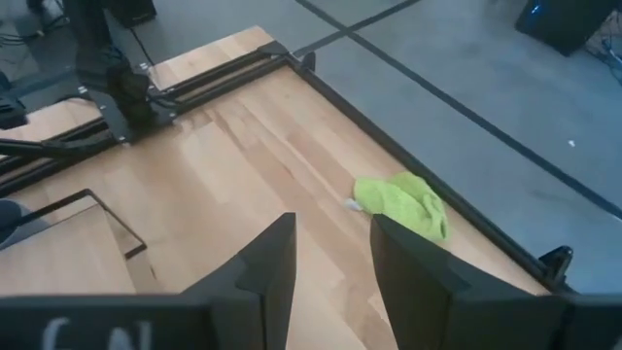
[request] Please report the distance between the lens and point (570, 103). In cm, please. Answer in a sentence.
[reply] The z-distance from the camera to point (570, 103) is 202.0cm.
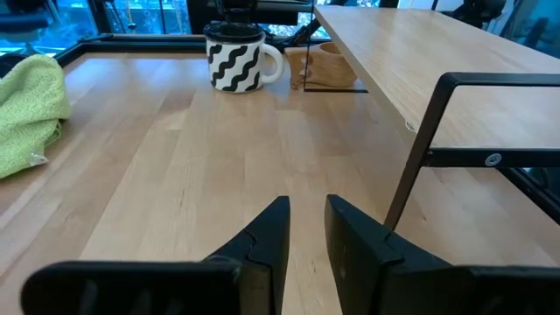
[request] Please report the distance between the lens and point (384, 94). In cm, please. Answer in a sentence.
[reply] The z-distance from the camera to point (384, 94) is 18.8cm.
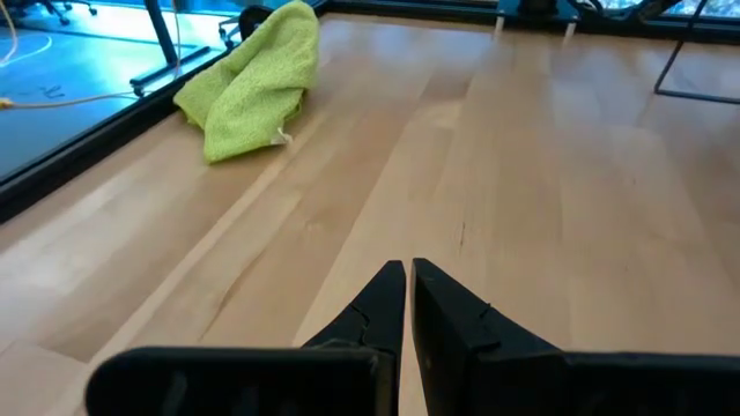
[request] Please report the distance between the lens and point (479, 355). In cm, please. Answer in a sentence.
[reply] The z-distance from the camera to point (479, 355) is 5.7cm.
